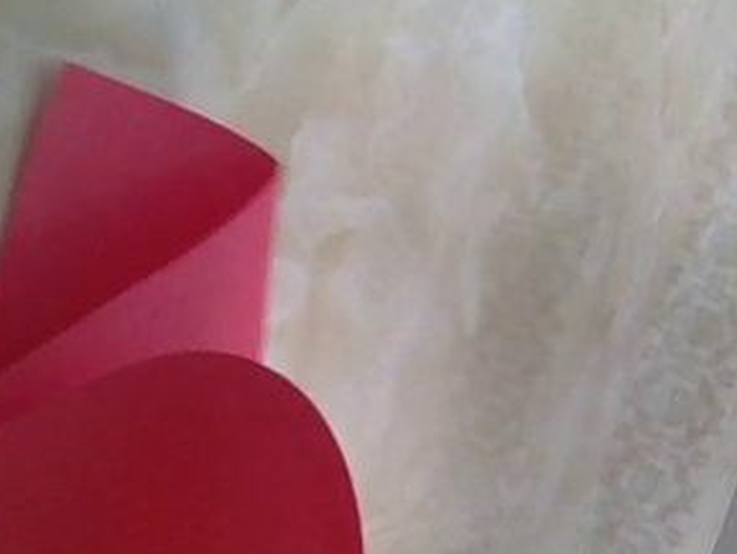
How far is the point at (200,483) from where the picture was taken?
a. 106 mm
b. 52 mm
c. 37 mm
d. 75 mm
a.
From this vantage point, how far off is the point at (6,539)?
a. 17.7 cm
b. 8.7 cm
b.
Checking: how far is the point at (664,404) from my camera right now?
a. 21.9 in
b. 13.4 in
b.
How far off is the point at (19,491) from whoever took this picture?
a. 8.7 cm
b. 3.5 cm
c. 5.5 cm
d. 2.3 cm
a.
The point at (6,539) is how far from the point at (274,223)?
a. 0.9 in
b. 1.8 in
b.
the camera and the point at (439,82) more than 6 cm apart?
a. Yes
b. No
a.
